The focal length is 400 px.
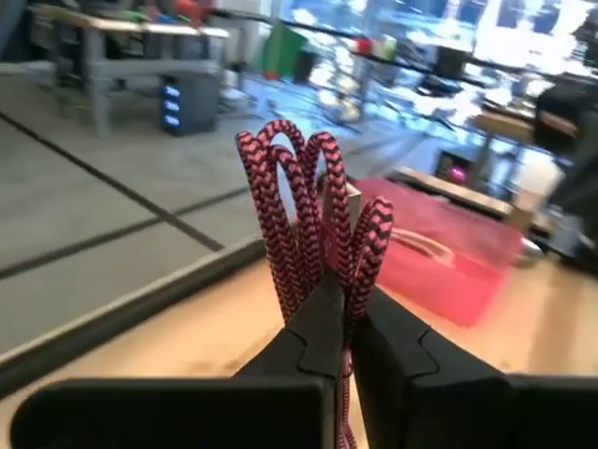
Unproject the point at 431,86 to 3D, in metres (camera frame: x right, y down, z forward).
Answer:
(1.452, -1.503, 4.374)

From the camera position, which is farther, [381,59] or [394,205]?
[381,59]

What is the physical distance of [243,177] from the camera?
9.810 ft

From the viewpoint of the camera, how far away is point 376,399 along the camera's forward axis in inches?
2.97

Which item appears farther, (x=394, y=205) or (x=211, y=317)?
(x=394, y=205)

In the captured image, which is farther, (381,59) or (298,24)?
(298,24)

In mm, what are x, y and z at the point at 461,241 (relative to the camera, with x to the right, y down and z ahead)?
(251, 26, 614)

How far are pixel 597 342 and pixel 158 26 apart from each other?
373.0 cm

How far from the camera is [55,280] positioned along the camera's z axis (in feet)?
5.612

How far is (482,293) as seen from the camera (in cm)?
43.2

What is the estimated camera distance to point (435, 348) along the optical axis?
0.067m

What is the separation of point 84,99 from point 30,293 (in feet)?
8.461

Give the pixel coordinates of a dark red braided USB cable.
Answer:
(307,205)

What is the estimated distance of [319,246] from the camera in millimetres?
109

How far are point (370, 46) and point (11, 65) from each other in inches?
141.60

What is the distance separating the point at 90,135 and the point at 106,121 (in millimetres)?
306

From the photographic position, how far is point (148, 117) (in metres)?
3.872

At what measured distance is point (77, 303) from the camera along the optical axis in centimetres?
160.3
